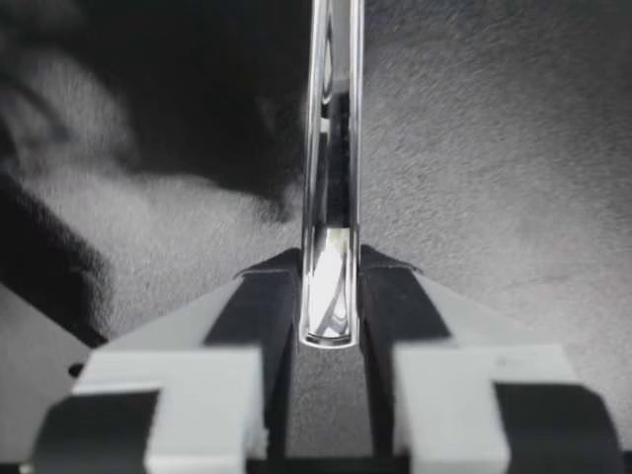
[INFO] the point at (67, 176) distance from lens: 16.3 cm
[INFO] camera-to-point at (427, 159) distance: 19.4 cm
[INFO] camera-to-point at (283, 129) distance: 17.4 cm
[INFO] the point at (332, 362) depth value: 22.7 cm
